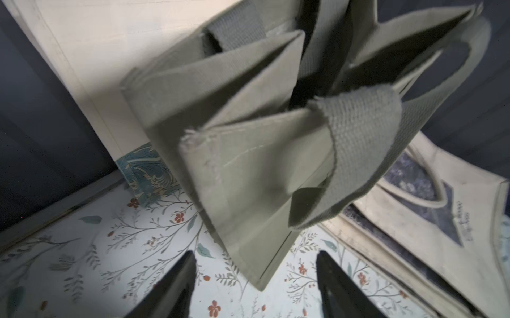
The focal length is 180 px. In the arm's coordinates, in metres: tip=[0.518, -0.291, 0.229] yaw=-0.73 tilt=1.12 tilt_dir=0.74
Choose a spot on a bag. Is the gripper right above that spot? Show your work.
Bag: pixel (424, 224)
Spot straight below the gripper: (227, 285)
Offset right in the image ≈ 0.343 m
Offset up in the image ≈ 0.087 m
Image right, in the arm's axes = (cos(yaw), sin(yaw)) = (cos(-0.73), sin(-0.73)) = (0.745, -0.667)
Image up, in the arm's axes = (-sin(yaw), cos(yaw)) = (0.667, 0.745)
Move = offset right × image right + offset up × image up = 0.343 × (0.745, -0.667) + 0.087 × (0.667, 0.745) = (0.314, -0.164) m
Target = tip + move = (0.518, -0.291) + (0.314, -0.164) = (0.832, -0.455) m
Length of the move = √(0.314² + (-0.164)²) = 0.354 m
Lined up (within 0.02 m)? 0.354 ≥ 0.02, so no
